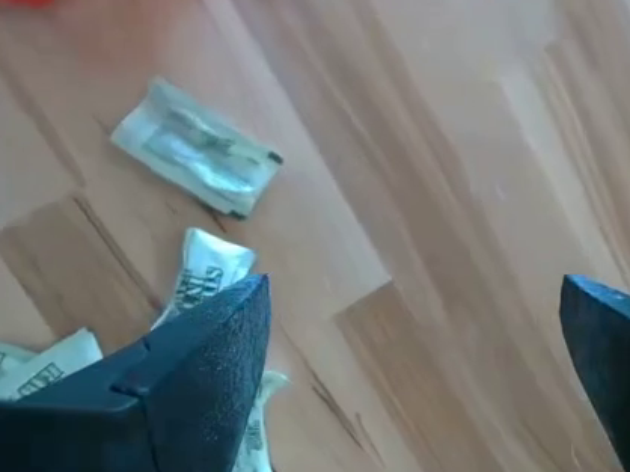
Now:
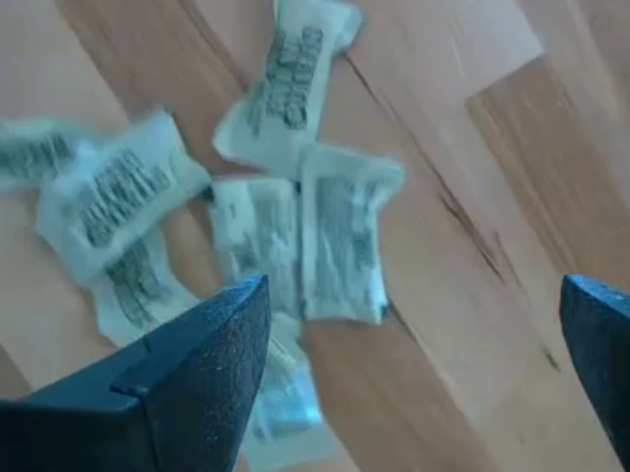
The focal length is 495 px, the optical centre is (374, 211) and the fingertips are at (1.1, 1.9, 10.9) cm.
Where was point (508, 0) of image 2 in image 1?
[365, 242]
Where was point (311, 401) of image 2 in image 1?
out of view
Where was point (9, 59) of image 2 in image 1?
out of view
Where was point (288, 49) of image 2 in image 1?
[194, 282]
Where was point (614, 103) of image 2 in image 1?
[444, 317]
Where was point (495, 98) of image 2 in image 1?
[356, 314]
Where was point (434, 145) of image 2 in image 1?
[308, 347]
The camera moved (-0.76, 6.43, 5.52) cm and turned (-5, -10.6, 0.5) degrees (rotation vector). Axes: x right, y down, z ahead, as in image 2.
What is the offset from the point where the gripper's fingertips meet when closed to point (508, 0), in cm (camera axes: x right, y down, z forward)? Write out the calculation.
Match in image 1: (365, 242)
Lens distortion: small
Without the rotation = (365, 242) rotated by (5, 10.6, -0.5) degrees = (457, 198)
Parallax in y = 198 - 0 = 198 px
Pixels from centre = 198 - 211 = -13 px
Depth = (focal length * move down - pixels from centre * move ahead) / parallax = (495 * 6.43 - (-13) * 5.52) / 198 = (3182.85 - (-71.76)) / 198 = 3254.61 / 198 = 16.4 cm
Right of the camera = (x - centre x) * depth / focal length = (508 - 374) * 16.4 / 495 = 4.4 cm
Down from the camera = (y - centre y) * depth / focal length = (0 - 211) * 16.4 / 495 = -7.0 cm
From the fingertips = (right, down, depth) - fingertips = (4.4, -7.0, 16.4) - (1.1, 1.9, 10.9) = (3.3, -8.9, 5.5) cm
If I closed now, would that point be between the fingertips? no
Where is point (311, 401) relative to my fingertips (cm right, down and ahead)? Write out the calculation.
Match in image 1: out of view, so can't triangulate
Estimated depth: about 17.9 cm
Right of the camera = (x - centre x) * depth / focal length = (311 - 374) * 17.9 / 495 = -2.3 cm
Down from the camera = (y - centre y) * depth / focal length = (401 - 211) * 17.9 / 495 = 6.9 cm
From the fingertips = (right, down, depth) - fingertips = (-2.3, 6.9, 17.9) - (1.1, 1.9, 10.9) = (-3.4, 5.0, 7.0) cm
If I closed now, would that point be between the fingertips? no
